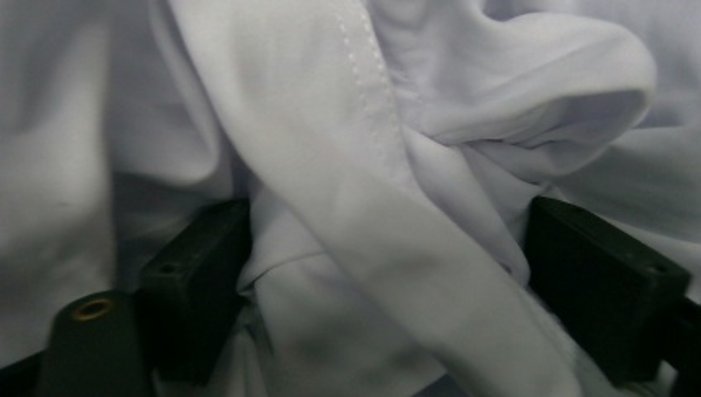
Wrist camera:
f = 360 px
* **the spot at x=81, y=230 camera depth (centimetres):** 7.4
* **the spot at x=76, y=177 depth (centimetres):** 7.2
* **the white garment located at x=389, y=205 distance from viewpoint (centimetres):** 7.1
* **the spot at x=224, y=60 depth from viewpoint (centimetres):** 7.0
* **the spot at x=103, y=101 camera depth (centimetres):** 7.4
